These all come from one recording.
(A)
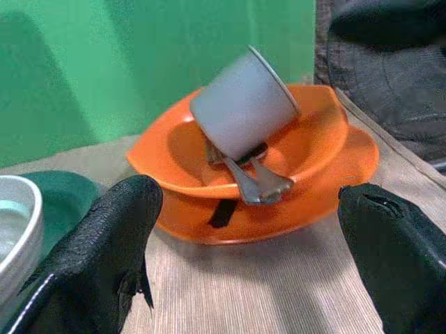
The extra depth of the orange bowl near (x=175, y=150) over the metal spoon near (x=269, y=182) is 106 mm.
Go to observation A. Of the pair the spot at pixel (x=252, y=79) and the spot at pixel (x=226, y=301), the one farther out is the spot at pixel (x=252, y=79).
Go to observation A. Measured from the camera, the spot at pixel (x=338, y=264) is 191 mm away.
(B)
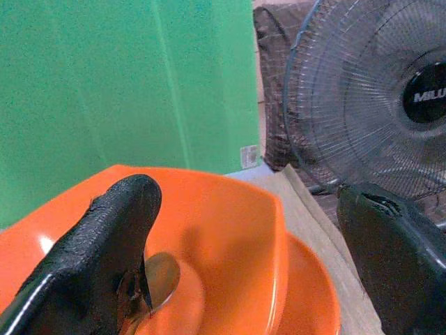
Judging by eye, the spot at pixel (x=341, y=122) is 477 mm from the camera.
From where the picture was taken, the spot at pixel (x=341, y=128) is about 483 mm away.
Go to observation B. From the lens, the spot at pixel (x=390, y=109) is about 463 mm away.
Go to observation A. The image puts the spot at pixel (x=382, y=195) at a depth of 82 mm.
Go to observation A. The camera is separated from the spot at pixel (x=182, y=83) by 384 mm.
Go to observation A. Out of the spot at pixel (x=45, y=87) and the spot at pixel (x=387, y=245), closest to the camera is the spot at pixel (x=387, y=245).
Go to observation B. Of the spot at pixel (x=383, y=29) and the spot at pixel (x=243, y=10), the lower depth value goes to the spot at pixel (x=243, y=10).
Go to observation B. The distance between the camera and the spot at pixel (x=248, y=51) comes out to 303 mm.
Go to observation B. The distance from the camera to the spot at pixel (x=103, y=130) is 300 mm.
